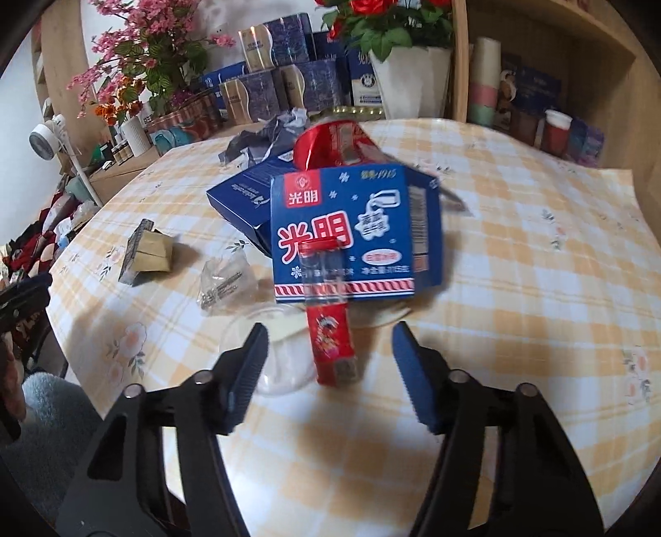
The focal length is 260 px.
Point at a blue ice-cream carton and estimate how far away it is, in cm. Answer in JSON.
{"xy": [351, 231], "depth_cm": 14.3}
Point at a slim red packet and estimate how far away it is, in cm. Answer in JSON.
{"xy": [332, 344], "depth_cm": 13.3}
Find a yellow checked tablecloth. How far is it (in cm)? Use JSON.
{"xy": [516, 268], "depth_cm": 17.4}
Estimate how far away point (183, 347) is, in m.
0.16
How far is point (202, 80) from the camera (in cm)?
70.5
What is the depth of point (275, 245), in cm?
15.0
